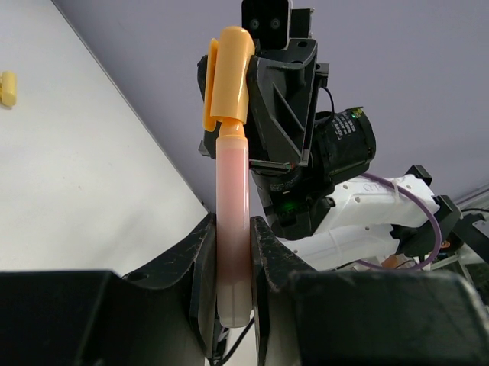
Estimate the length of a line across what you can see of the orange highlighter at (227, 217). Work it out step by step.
Real size: about 12.8 cm
Endpoints: (226, 326), (229, 27)
Size in pixels = sqrt((229 - 226)^2 + (326 - 27)^2) = 299 px
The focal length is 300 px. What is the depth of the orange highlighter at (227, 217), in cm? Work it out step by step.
Depth = focal length * real size / size in pixels = 300 * 12.8 / 299 = 12.8 cm
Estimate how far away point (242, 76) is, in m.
0.132
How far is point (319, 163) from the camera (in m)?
0.292
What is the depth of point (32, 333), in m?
0.031
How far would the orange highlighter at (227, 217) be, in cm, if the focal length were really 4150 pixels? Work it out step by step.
Depth = focal length * real size / size in pixels = 4150 * 12.8 / 299 = 177.7 cm
